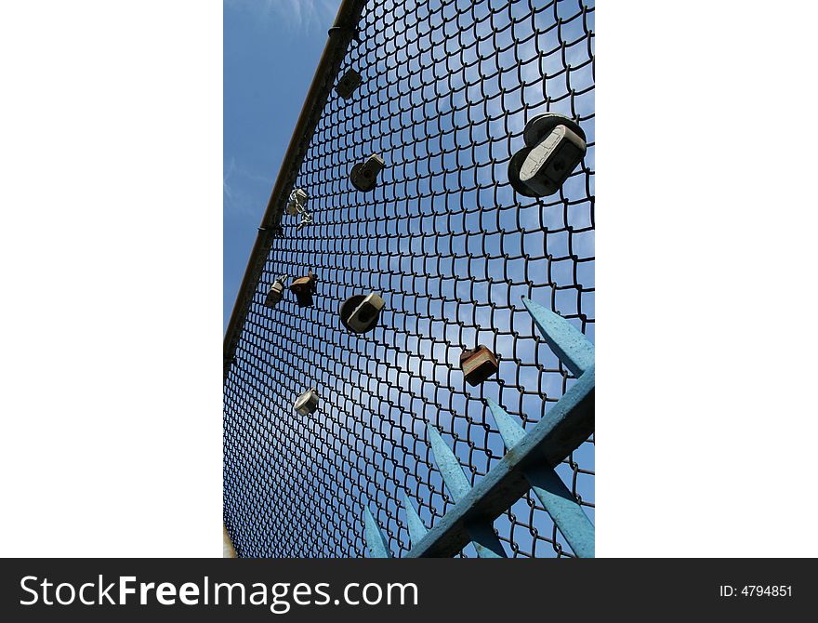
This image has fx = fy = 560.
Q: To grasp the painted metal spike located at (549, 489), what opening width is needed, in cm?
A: Approximately 3.3 cm.
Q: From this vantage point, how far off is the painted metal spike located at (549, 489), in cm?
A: Looks like 67.3 cm.
